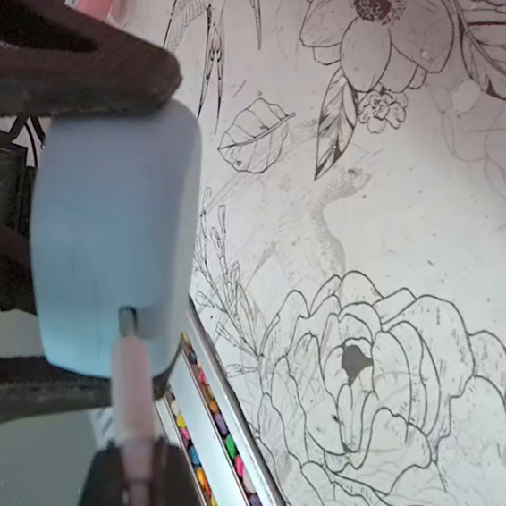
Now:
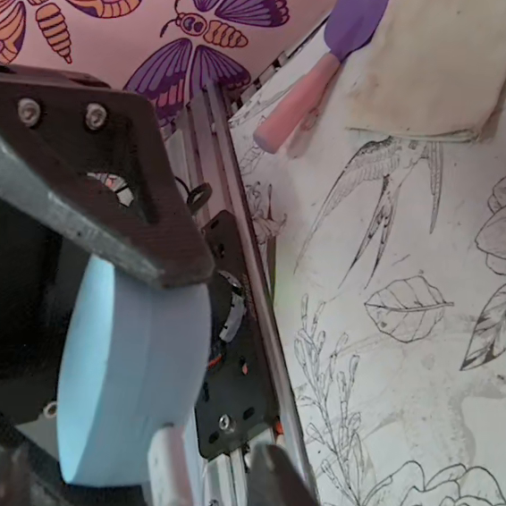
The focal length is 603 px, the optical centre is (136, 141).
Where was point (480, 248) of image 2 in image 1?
[306, 44]
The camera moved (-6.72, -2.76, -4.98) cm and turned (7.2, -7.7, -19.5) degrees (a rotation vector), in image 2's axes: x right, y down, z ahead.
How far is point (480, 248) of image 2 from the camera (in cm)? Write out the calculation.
In image 1: (306, 44)
Lens distortion: small, but non-square pixels can throw off triangulation
Depth by eye ~ 35.3 cm
